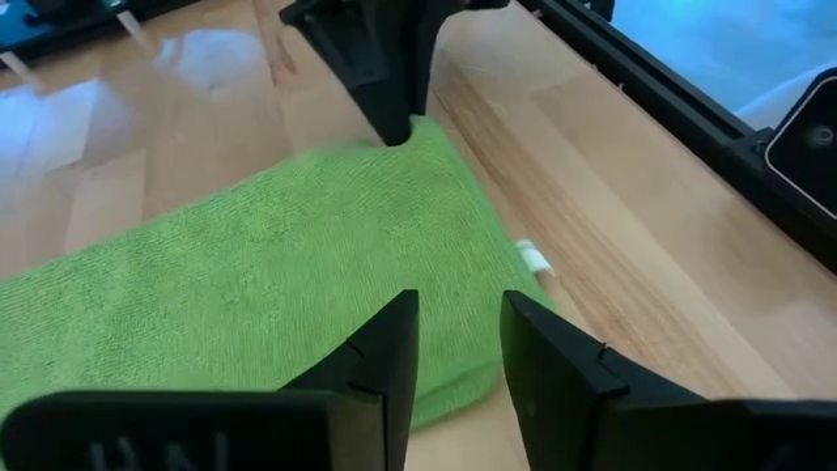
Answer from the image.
**The green towel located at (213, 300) on the left side of the tool? Write 1 for yes and 0 for no.**
1

**Tell me whether the jaws would still fall short of the green towel once pushed 45 mm along their axis. Write 1 for yes and 0 for no.**
1

